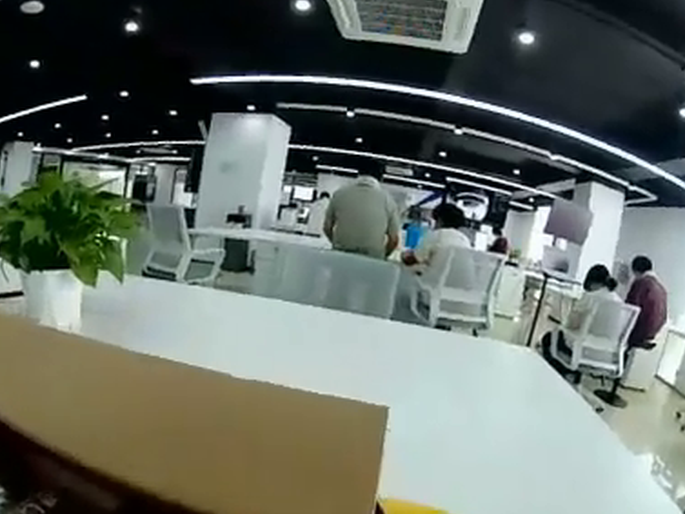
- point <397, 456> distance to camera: 0.4 m
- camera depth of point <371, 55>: 3.4 m
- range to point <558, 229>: 3.1 m
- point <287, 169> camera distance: 5.9 m
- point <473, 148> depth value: 5.8 m
